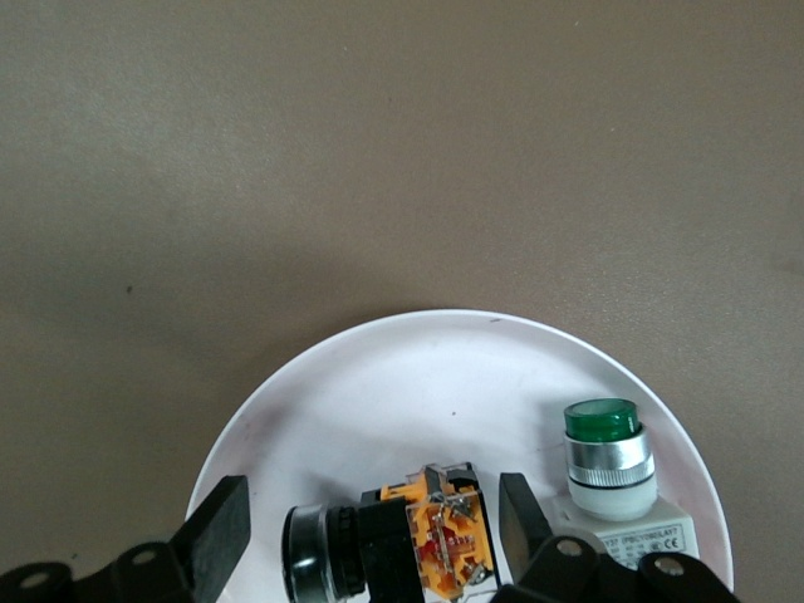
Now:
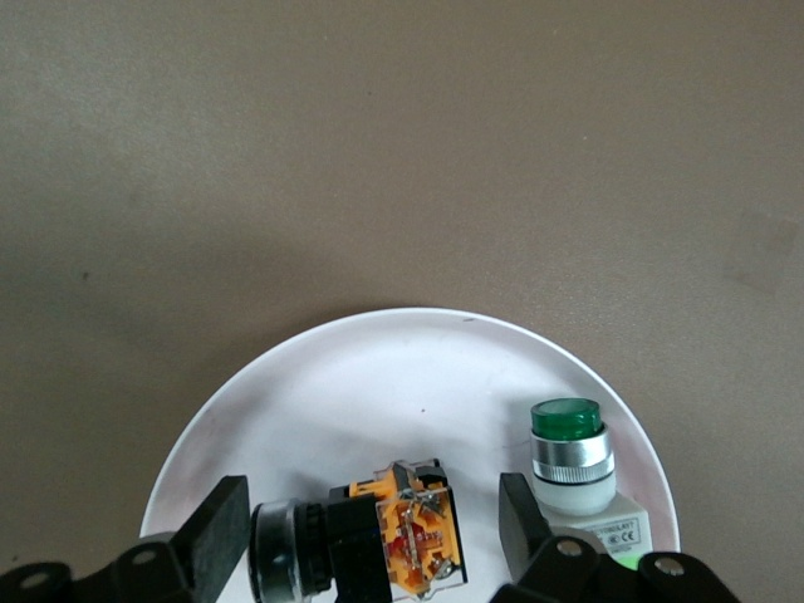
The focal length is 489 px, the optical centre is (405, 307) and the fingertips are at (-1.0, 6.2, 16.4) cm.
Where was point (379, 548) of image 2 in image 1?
[410, 552]
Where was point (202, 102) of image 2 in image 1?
[231, 119]
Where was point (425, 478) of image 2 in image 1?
[456, 481]
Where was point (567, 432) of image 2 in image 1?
[602, 434]
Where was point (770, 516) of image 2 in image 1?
out of view
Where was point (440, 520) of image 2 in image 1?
[471, 524]
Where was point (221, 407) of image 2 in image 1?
[254, 413]
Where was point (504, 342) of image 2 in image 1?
[534, 342]
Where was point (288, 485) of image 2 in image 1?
[322, 489]
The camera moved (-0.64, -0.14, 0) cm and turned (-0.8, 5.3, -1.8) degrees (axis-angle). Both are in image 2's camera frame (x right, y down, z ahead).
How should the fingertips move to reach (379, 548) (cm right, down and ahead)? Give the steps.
Match in image 1: (410, 552)
Lens distortion: small
Corrected for the turn = (410, 552) rotated by (0.8, -5.3, 1.8) degrees = (357, 544)
Shift in x = 357 - 379 = -22 px
Pixels from centre = 357 - 405 = -48 px
Depth = (focal length × move right - pixels from centre × move ahead) / shift = (489 × (-0.64) - (-48) × 0) / (-22) = (-312.96 - 0) / (-22) = -312.96 / (-22) = 14.2 cm
Right of the camera = (x - centre x) × depth / focal length = (379 - 405) × 14.2 / 489 = -0.8 cm
Down from the camera = (y - centre y) × depth / focal length = (548 - 307) × 14.2 / 489 = 7.0 cm
From the fingertips = (right, down, depth) - fingertips = (-0.8, 7.0, 14.2) - (-1.0, 6.2, 16.4) = (0.2, 0.8, -2.2) cm
Would the fingertips close on that exact spot? yes
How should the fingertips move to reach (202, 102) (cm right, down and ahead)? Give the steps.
Match in image 1: (231, 119)
Lens distortion: small
Corrected for the turn = (231, 119) rotated by (0.8, -5.3, 1.8) degrees = (183, 97)
Shift in x = 183 - 202 = -19 px
Pixels from centre = 183 - 405 = -222 px
Depth = (focal length × move right - pixels from centre × move ahead) / shift = (489 × (-0.64) - (-222) × 0) / (-19) = (-312.96 - 0) / (-19) = -312.96 / (-19) = 16.5 cm
Right of the camera = (x - centre x) × depth / focal length = (202 - 405) × 16.5 / 489 = -6.8 cm
Down from the camera = (y - centre y) × depth / focal length = (102 - 307) × 16.5 / 489 = -6.9 cm
From the fingertips = (right, down, depth) - fingertips = (-6.8, -6.9, 16.5) - (-1.0, 6.2, 16.4) = (-5.8, -13.1, 0.1) cm
Would the fingertips close on that exact spot? no
